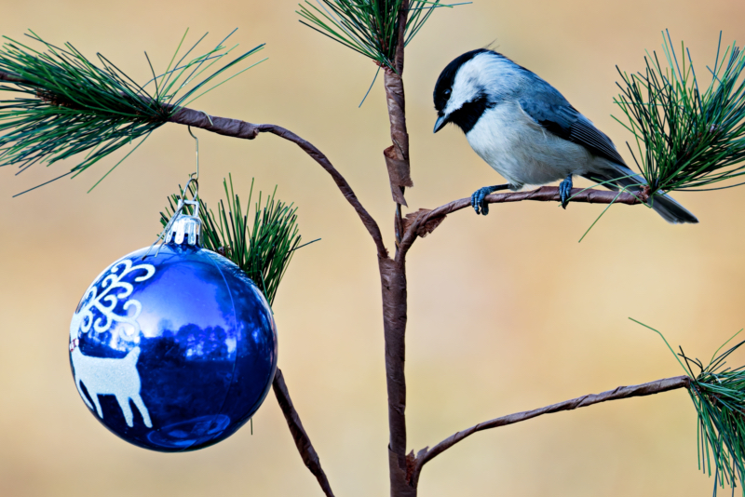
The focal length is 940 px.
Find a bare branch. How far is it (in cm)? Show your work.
Pixel: (548, 409)
Edges: (417, 454), (685, 376)
Apparent size = √((685 - 417)² + (454 - 376)²) = 279 px
Actual size ≈ 9.1 cm
Distance = focal length · actual size / apparent size = 940 · 9.1 / 279 = 30.7 cm
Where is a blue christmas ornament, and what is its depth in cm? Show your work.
Pixel: (172, 345)
Edges: (163, 449), (185, 217)
Apparent size = √((185 - 163)² + (449 - 217)²) = 233 px
Actual size ≈ 6.8 cm
Distance = focal length · actual size / apparent size = 940 · 6.8 / 233 = 27.4 cm
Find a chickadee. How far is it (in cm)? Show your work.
Pixel: (531, 130)
Edges: (440, 76), (697, 221)
Apparent size = √((697 - 440)² + (221 - 76)²) = 295 px
Actual size ≈ 11.8 cm
Distance = focal length · actual size / apparent size = 940 · 11.8 / 295 = 37.6 cm
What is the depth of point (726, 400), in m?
0.298
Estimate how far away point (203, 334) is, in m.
0.273
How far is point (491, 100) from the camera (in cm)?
37.6
